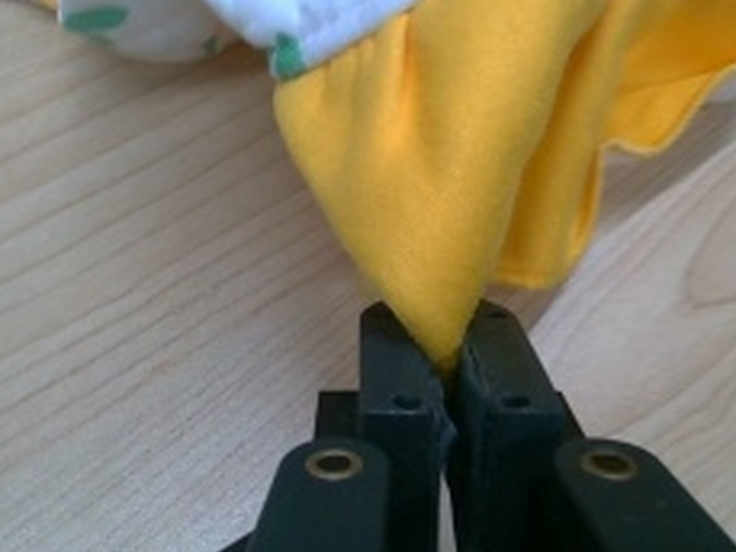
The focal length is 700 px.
[request] How far into the scene is the surface at (679, 126), counting from the camera? Reply in plain English.
[reply] It's roughly 16.5 cm from the lens.
[request] How far off is the surface at (104, 479) from whoever took this picture? Reply in plain English.
[reply] I'd say 12.3 cm.
[request] What distance separates the surface at (416, 56) from the camera? Reply in plain English.
[reply] Close to 9.5 cm.
[request] What's the z-distance of the surface at (586, 52) from the camera? Reply in plain English.
[reply] Around 9.7 cm.
[request] How far into the scene is the surface at (204, 470), counting from the camera? Reply in plain English.
[reply] About 12.6 cm.
[request] What depth would a depth sensor at the camera report for the surface at (679, 450)? Reply in plain English.
[reply] Somewhere near 13.3 cm.
